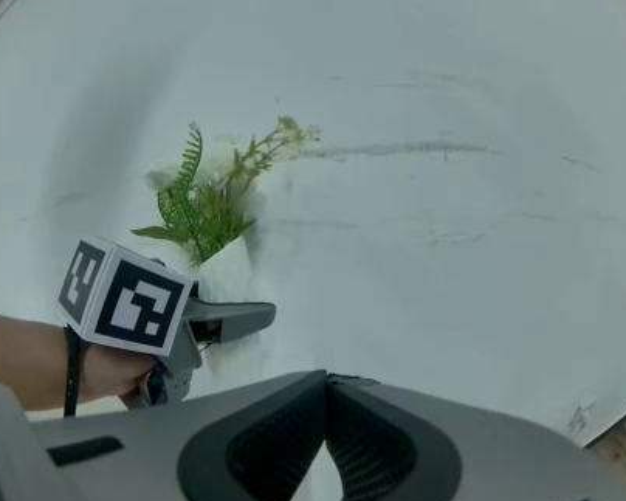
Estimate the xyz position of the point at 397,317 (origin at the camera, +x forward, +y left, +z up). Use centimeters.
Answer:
(33.3, -12.7, -10.1)

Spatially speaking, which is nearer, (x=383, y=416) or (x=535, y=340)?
(x=383, y=416)

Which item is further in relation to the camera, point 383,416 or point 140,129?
point 140,129

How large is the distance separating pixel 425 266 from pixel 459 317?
0.356ft

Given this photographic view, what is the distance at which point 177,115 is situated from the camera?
326 millimetres

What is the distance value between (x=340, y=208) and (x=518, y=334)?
0.398 metres

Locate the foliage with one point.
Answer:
[214,191]

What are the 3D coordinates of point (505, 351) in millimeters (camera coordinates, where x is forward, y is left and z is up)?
(330, -350, -184)

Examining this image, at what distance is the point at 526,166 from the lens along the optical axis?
0.304 metres

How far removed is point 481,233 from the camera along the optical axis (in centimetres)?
31.8

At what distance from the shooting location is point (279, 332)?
342 mm

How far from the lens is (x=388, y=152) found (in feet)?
1.033

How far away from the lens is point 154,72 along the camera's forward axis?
0.319m

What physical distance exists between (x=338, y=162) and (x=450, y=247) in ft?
0.686

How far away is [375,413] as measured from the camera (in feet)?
0.222

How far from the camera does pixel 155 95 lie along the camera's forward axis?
32.4cm

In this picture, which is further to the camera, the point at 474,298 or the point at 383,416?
the point at 474,298

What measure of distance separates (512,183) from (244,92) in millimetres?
456
